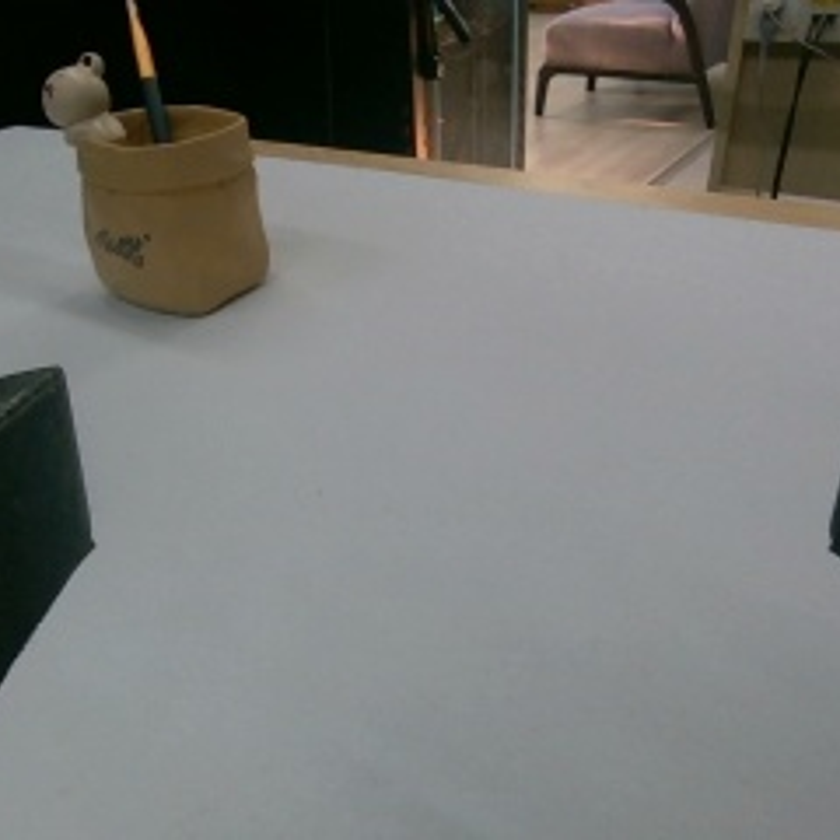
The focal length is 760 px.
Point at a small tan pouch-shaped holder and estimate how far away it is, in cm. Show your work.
Pixel: (169, 197)
Endpoints: (84, 223), (257, 201)
Size in pixels = sqrt((257 - 84)**2 + (223 - 201)**2) = 174 px
Actual size ~ 7.7 cm
Depth = focal length * actual size / size in pixels = 760 * 7.7 / 174 = 33.6 cm
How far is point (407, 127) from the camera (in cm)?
168.1
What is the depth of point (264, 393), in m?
0.29
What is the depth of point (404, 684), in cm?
17.7
